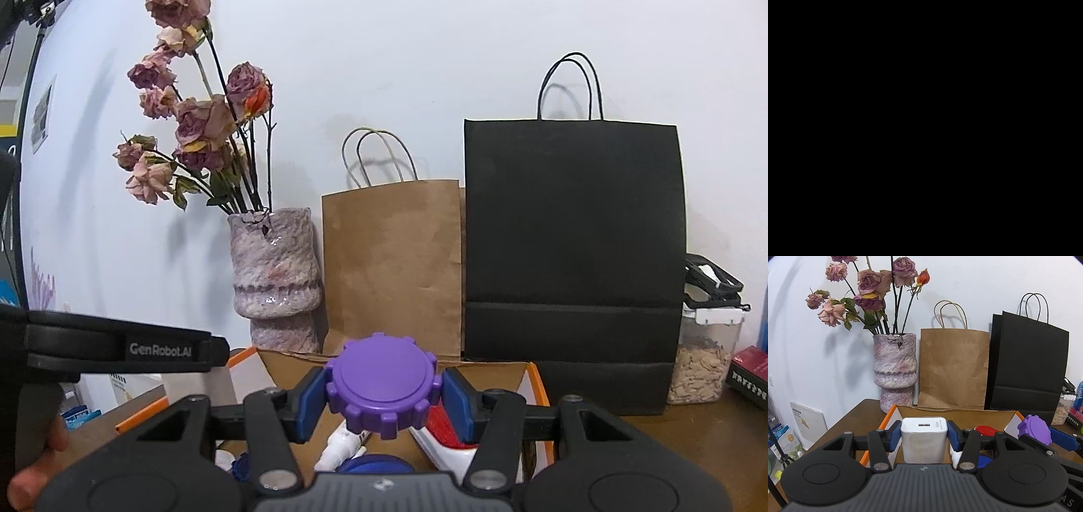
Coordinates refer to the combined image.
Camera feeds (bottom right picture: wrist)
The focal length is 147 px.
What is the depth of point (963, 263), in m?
0.344
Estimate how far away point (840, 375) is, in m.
0.568
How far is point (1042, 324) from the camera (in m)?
0.280
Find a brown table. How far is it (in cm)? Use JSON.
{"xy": [847, 423], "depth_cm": 37.7}
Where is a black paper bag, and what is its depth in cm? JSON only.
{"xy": [1026, 362], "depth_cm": 32.2}
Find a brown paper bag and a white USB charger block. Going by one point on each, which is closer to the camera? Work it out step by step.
Brown paper bag: at (953, 368), depth: about 40.8 cm
White USB charger block: at (924, 439), depth: about 12.2 cm
Depths: 12.2 < 40.8
Closer: white USB charger block
